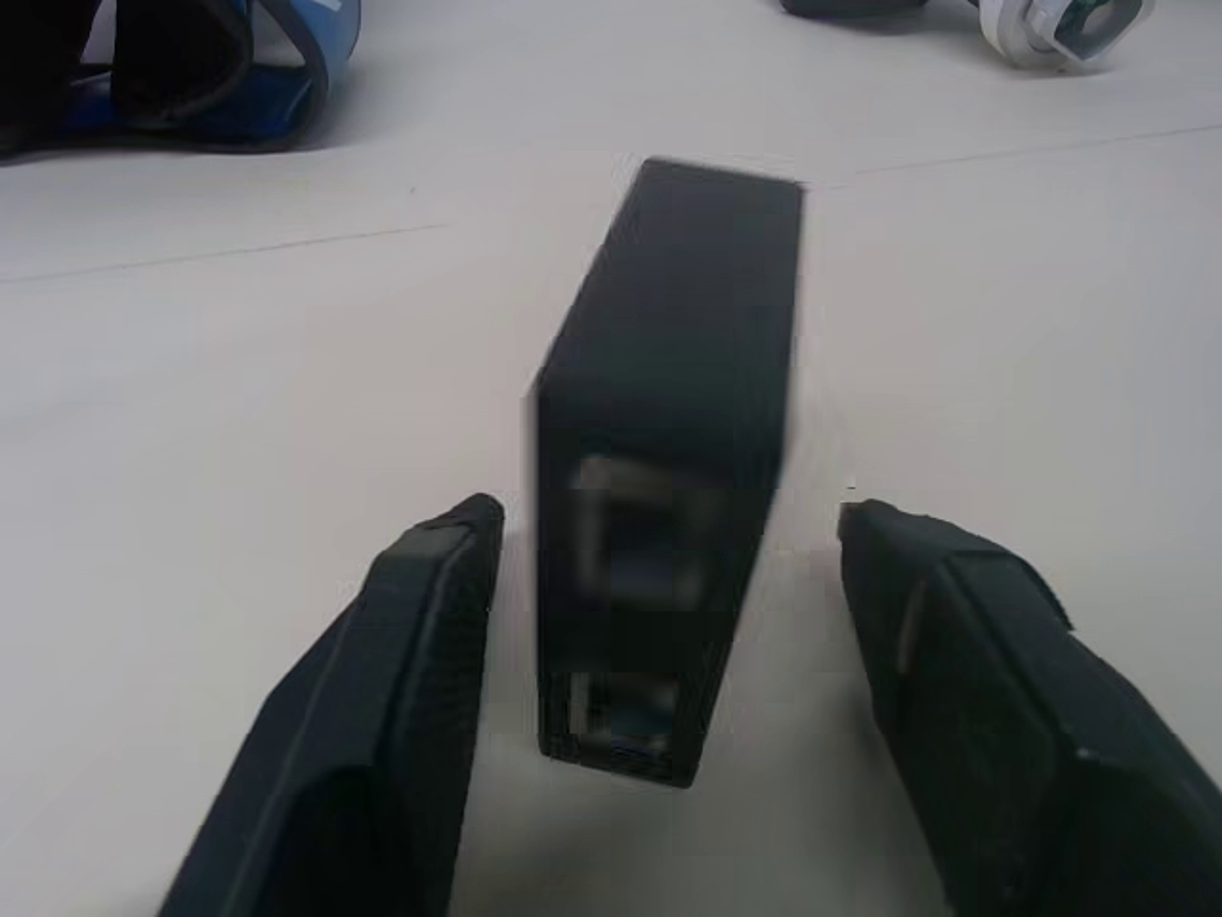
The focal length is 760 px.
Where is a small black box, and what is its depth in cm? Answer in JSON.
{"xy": [671, 461], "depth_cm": 6.3}
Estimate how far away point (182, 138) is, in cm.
23.4
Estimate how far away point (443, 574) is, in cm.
7.8
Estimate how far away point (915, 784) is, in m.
0.082
